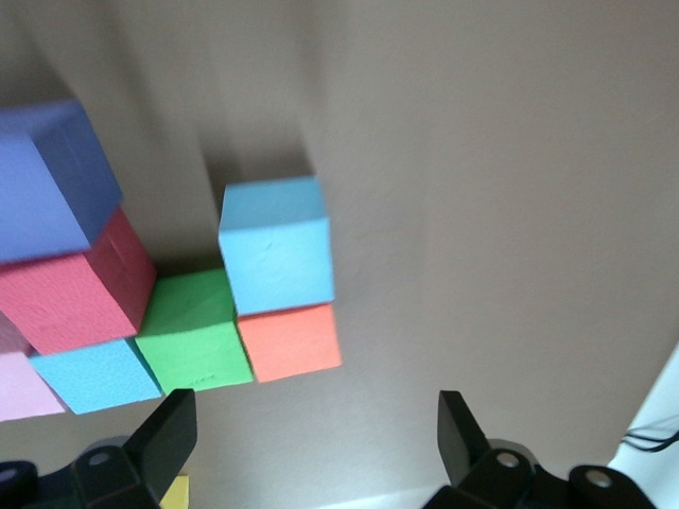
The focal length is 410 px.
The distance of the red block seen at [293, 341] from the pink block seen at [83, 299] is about 4.9 in.
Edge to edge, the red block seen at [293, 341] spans 2.3 in.
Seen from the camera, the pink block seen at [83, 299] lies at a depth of 8.9 in.
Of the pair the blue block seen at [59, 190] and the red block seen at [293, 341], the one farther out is the red block.
